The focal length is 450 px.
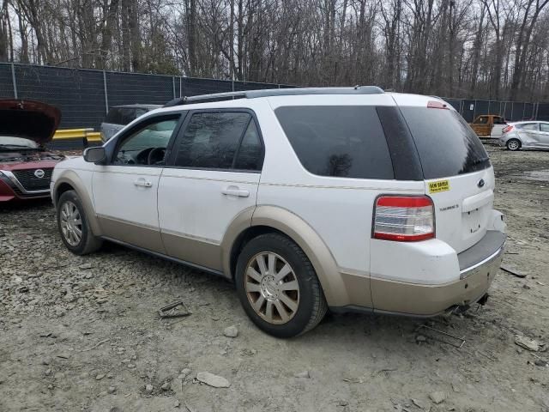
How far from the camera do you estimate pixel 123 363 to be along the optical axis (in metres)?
2.96

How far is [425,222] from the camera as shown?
2.62m

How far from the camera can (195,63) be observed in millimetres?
23359

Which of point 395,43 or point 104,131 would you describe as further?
point 395,43

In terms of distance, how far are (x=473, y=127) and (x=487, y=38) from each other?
71.4ft

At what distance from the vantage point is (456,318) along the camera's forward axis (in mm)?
3561

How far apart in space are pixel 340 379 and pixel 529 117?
45744 millimetres

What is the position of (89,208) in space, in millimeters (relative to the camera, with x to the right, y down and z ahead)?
(-1939, 22, 4680)

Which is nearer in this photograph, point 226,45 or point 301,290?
point 301,290

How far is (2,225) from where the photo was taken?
239 inches

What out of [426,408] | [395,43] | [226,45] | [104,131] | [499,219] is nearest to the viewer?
[426,408]

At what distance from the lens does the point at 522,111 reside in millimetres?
40844

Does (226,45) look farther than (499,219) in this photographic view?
Yes

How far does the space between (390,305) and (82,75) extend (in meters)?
14.3

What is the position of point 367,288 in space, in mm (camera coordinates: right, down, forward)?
(573, 510, 2748)

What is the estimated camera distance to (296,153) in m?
3.03

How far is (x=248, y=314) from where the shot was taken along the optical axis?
3389mm

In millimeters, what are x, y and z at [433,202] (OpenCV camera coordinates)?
(939, -23, 2633)

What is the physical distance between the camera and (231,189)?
3.32m

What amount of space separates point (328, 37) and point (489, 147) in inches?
433

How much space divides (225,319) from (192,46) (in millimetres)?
21865

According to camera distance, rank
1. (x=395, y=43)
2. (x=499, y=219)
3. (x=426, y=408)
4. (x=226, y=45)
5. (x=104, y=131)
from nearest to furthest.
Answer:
(x=426, y=408) < (x=499, y=219) < (x=104, y=131) < (x=226, y=45) < (x=395, y=43)

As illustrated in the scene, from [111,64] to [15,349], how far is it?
15509 mm
